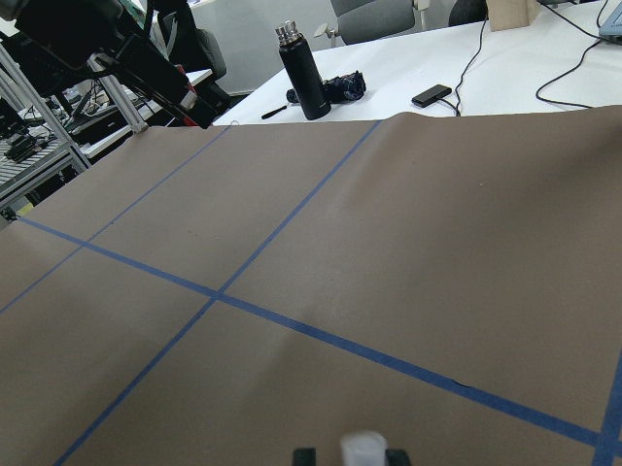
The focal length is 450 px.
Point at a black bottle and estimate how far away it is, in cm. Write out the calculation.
Pixel: (294, 50)
Edge pixels: (289, 74), (314, 65)
Size in the image = sqrt((314 - 289)^2 + (74 - 65)^2) = 27 px
Real size ≈ 6.4 cm
Depth = focal length * real size / size in the image = 450 * 6.4 / 27 = 106.7 cm
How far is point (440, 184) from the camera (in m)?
0.543
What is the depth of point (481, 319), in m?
0.378
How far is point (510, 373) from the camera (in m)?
0.333
